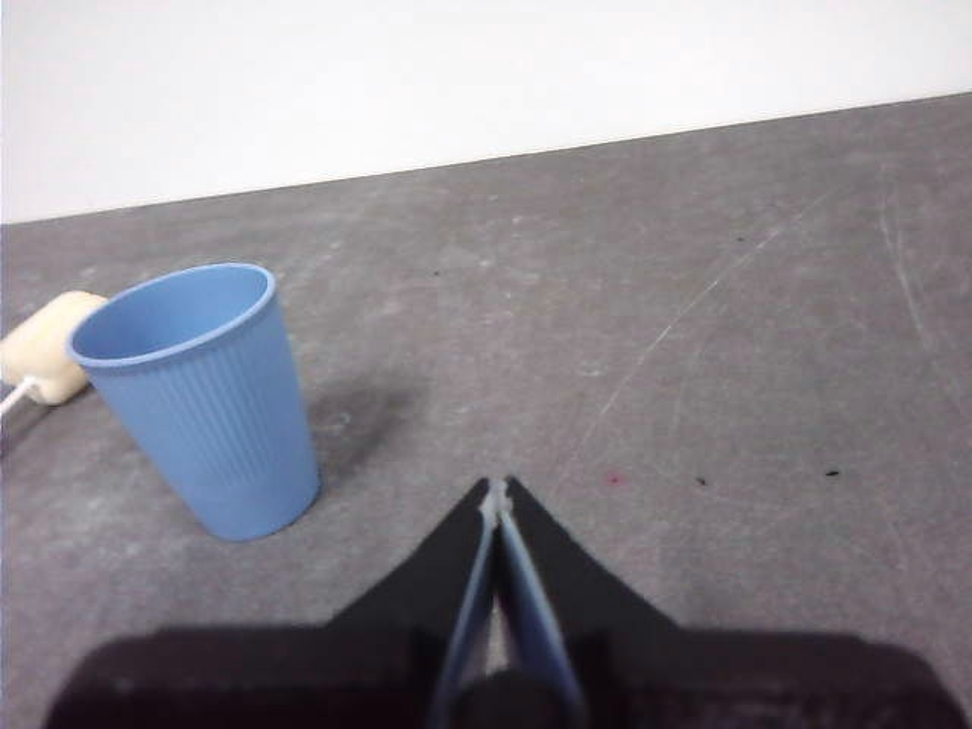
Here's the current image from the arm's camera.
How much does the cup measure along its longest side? My estimate is 12.1 centimetres.
